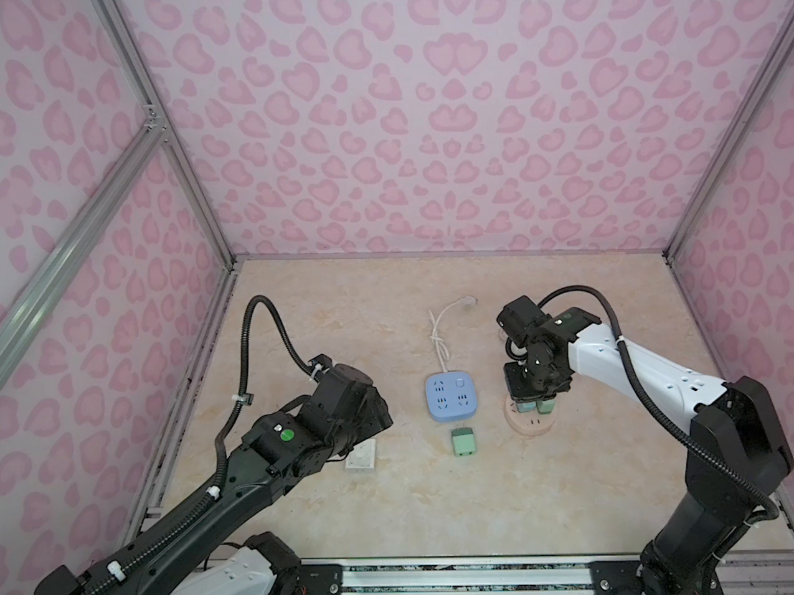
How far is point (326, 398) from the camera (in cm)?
58.8
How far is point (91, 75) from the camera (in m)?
0.804
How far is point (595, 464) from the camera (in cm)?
87.9
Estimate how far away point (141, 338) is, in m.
0.926
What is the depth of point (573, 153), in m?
1.049
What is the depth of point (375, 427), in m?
0.695
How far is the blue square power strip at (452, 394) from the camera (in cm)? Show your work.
Real size ~ 9.6 cm
Edges: (448, 371), (455, 418)
Size in the image = sqrt((455 - 448)**2 + (418 - 371)**2) = 48 px
Focal length ~ 470 px
Distance from the camera = focal length * real size / size in the image = 470 * 9.6 / 48 = 94.0 cm
